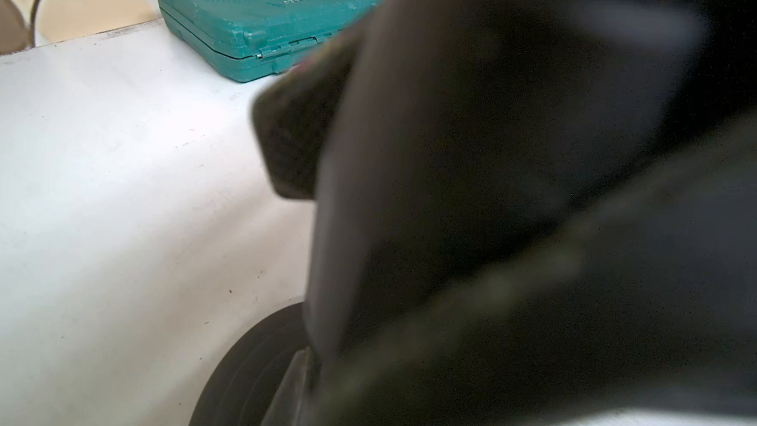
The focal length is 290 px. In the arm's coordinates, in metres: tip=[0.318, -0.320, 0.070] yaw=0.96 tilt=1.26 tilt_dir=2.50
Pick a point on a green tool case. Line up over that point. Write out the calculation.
Green tool case: pixel (253, 21)
Going straight down, the gripper lands at: (330, 410)
Error right in the picture ≈ -0.091 m
Error up in the picture ≈ 0.289 m
Picture right, in the arm's axes = (cos(yaw), sin(yaw)) = (cos(0.96), sin(0.96)) = (0.574, 0.819)
Picture up, in the arm's axes = (-sin(yaw), cos(yaw)) = (-0.819, 0.574)
Move = error right · picture right + error up · picture up = -0.091 · (0.574, 0.819) + 0.289 · (-0.819, 0.574) = (-0.289, 0.091) m
Goal = tip + move = (0.318, -0.320) + (-0.289, 0.091) = (0.029, -0.229) m
Distance to move = √((-0.289)² + 0.091²) = 0.303 m
Already lined up (within 0.02 m)? 0.303 ≥ 0.02, so no
